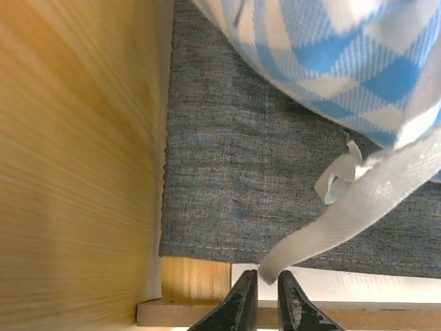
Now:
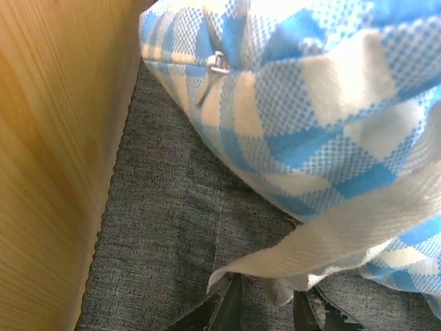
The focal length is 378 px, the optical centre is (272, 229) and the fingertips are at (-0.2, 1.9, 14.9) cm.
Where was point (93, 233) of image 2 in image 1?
[160, 166]
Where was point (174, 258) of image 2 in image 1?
[229, 181]
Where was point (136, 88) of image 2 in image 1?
[175, 22]
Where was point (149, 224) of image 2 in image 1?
[204, 153]
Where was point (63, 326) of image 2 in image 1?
[151, 245]
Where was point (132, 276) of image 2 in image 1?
[197, 200]
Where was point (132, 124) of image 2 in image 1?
[177, 60]
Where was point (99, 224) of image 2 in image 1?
[164, 158]
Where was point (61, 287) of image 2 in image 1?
[143, 214]
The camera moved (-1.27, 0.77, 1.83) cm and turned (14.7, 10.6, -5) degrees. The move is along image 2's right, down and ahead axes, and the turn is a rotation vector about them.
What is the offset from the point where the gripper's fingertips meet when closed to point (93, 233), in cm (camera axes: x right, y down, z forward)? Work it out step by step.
In image 1: (160, 166)
Lens distortion: small
Corrected for the turn = (160, 166) rotated by (-14.7, -10.6, 5) degrees = (83, 249)
Shift in y = 249 - 233 = 16 px
Pixels from centre = 249 - 229 = 20 px
Depth = (focal length × move down - pixels from centre × move ahead) / shift = (378 × 0.77 - 20 × 1.83) / 16 = (291.06 - 36.6) / 16 = 254.46 / 16 = 15.9 cm
Right of the camera = (x - centre x) × depth / focal length = (93 - 272) × 15.9 / 378 = -7.5 cm
Down from the camera = (y - centre y) × depth / focal length = (233 - 229) × 15.9 / 378 = 0.2 cm
From the fingertips = (right, down, depth) - fingertips = (-7.5, 0.2, 15.9) - (-0.2, 1.9, 14.9) = (-7.3, -1.7, 1.0) cm
Between the fingers? no
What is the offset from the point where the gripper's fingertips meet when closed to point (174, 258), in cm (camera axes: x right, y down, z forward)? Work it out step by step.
In image 1: (229, 181)
Lens distortion: small
Corrected for the turn = (229, 181) rotated by (-14.7, -10.6, 5) degrees = (156, 272)
Shift in x = 156 - 174 = -18 px
Pixels from centre = 156 - 272 = -116 px
Depth = (focal length × move right - pixels from centre × move ahead) / shift = (378 × (-1.27) - (-116) × 1.83) / (-18) = (-480.06 - (-212.28)) / (-18) = -267.78 / (-18) = 14.9 cm
Right of the camera = (x - centre x) × depth / focal length = (174 - 272) × 14.9 / 378 = -3.9 cm
Down from the camera = (y - centre y) × depth / focal length = (258 - 229) × 14.9 / 378 = 1.1 cm
From the fingertips = (right, down, depth) - fingertips = (-3.9, 1.1, 14.9) - (-0.2, 1.9, 14.9) = (-3.7, -0.8, 0.0) cm
Between the fingers? maybe
